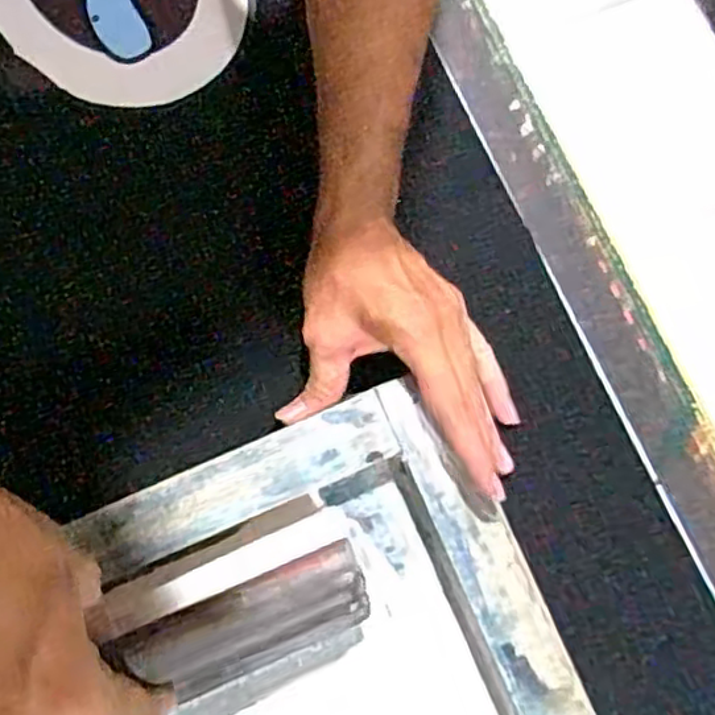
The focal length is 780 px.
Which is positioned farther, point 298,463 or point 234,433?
point 234,433

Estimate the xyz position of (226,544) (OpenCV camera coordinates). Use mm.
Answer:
(-78, 103, 469)

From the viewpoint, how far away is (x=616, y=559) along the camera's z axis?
511 millimetres

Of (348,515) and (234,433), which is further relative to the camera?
(234,433)

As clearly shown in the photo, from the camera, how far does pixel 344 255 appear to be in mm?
430

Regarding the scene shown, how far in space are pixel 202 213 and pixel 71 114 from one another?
11.7 centimetres

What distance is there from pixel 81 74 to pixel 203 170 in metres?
0.111

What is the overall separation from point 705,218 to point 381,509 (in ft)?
4.008

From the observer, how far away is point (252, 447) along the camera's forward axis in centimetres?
43.3

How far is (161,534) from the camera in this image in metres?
0.426

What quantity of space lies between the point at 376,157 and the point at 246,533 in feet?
0.745

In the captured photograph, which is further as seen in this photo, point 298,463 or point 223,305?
point 223,305

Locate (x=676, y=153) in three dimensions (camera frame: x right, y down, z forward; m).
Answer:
(0.593, -0.395, 1.514)

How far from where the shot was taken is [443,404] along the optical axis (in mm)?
420

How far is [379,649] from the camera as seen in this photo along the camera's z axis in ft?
1.544

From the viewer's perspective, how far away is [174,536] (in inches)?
16.83

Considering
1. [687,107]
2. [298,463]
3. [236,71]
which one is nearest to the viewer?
[298,463]

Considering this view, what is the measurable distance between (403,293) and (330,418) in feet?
0.259

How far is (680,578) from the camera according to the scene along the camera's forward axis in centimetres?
50.1

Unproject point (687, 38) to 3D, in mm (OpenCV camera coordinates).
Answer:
(613, -603, 1464)

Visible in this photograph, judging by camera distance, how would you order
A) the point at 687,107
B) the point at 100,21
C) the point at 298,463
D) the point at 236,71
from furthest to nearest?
1. the point at 687,107
2. the point at 236,71
3. the point at 100,21
4. the point at 298,463

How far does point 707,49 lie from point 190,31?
1258mm

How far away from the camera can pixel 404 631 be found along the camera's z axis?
1.547ft
